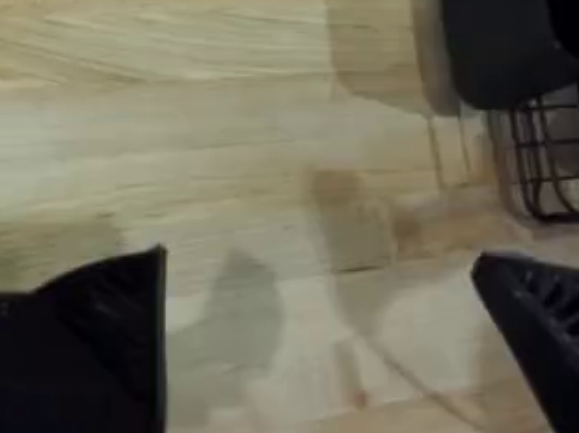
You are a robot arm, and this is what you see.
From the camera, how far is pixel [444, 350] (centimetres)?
approx. 49.4 cm

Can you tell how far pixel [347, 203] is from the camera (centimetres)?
approx. 47.7 cm

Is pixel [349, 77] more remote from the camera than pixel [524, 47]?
yes

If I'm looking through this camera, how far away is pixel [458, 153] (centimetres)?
approx. 52.7 cm

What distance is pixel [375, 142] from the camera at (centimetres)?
approx. 49.6 cm

